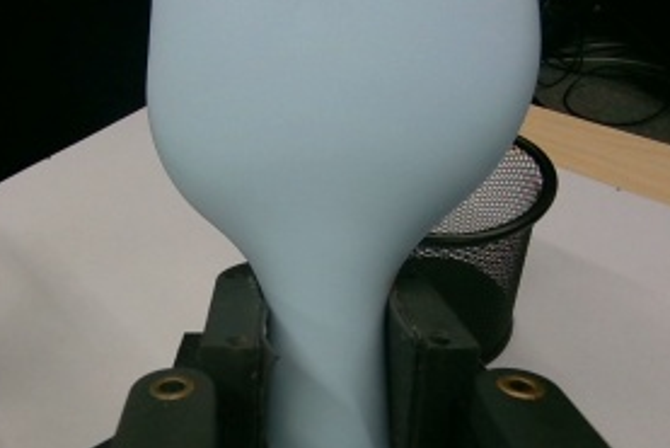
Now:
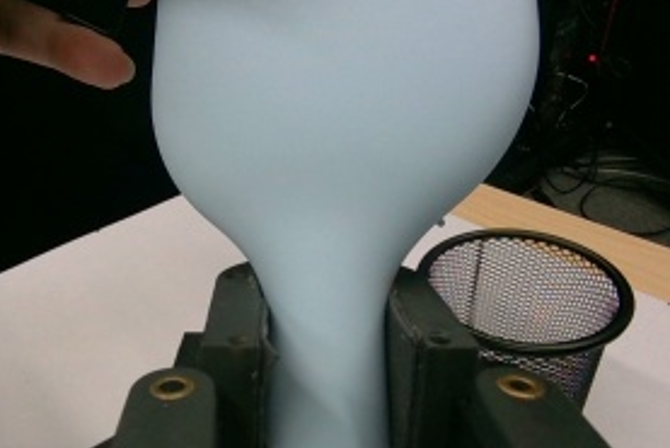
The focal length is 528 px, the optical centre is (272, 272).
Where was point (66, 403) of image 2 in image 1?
[25, 330]
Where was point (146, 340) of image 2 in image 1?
[101, 263]
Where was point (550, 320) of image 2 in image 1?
[487, 212]
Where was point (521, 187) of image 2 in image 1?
hidden
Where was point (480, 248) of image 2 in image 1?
hidden
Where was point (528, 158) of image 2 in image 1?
hidden
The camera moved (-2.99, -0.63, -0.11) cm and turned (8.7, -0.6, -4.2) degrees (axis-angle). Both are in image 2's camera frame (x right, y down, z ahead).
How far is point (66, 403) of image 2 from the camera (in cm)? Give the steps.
Match in image 1: (25, 330)
Lens distortion: small
Corrected for the turn = (25, 330) rotated by (-8.7, 0.6, 4.2) degrees = (19, 394)
Disparity in x = 19 - 66 = -47 px
Pixels from centre = 19 - 272 = -253 px
Depth = (focal length · move right - pixels from centre · move ahead) / disparity = (528 · (-2.99) - (-253) · (-0.11)) / (-47) = (-1578.72 - 27.83) / (-47) = -1606.55 / (-47) = 34.2 cm
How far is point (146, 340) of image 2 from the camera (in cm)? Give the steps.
Match in image 1: (101, 263)
Lens distortion: small
Corrected for the turn = (101, 263) rotated by (-8.7, 0.6, 4.2) degrees = (104, 331)
Disparity in x = 104 - 146 = -42 px
Pixels from centre = 104 - 272 = -168 px
Depth = (focal length · move right - pixels from centre · move ahead) / disparity = (528 · (-2.99) - (-168) · (-0.11)) / (-42) = (-1578.72 - 18.48) / (-42) = -1597.2 / (-42) = 38.0 cm
